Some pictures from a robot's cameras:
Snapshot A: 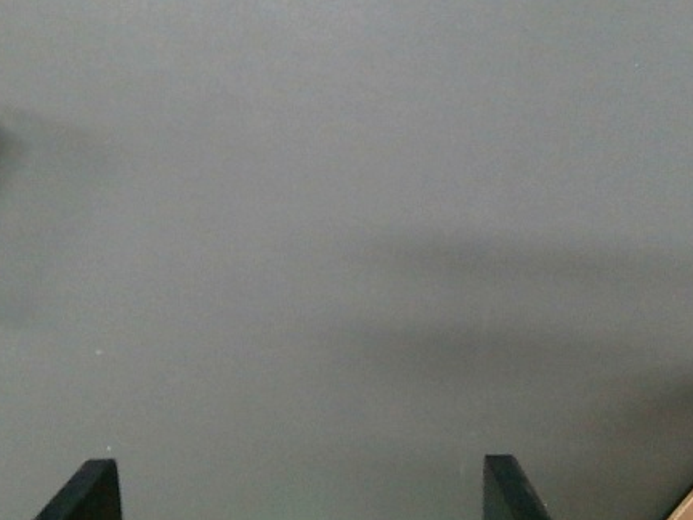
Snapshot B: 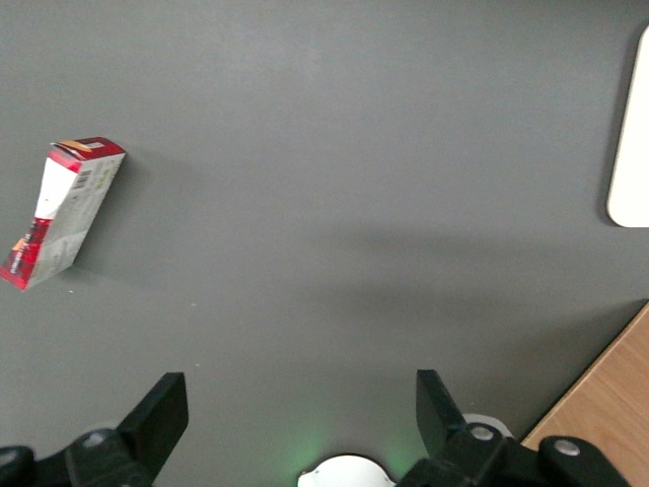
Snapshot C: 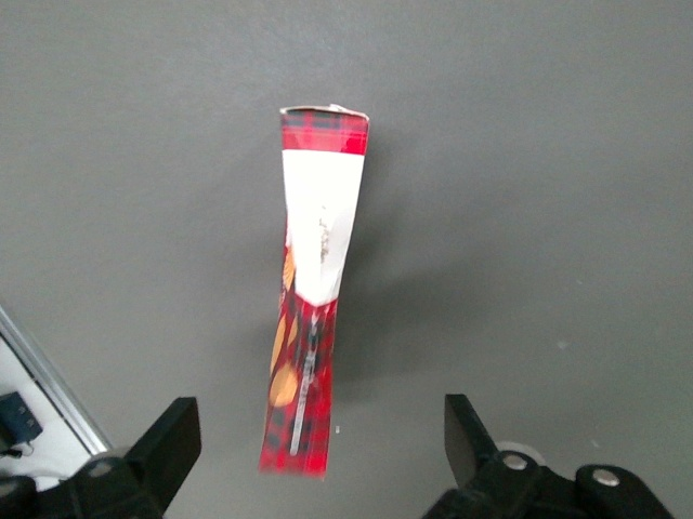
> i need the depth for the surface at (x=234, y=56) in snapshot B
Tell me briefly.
The depth is 0.516 metres.
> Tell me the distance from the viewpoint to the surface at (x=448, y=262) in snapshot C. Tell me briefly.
Looks like 0.328 metres.
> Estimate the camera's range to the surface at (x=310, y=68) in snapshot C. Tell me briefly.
It's roughly 0.283 metres from the lens.
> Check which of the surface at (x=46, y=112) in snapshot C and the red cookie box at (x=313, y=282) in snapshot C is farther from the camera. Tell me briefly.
The surface at (x=46, y=112) in snapshot C, by depth.
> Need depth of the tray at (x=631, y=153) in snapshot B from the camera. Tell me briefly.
Close to 0.522 metres.
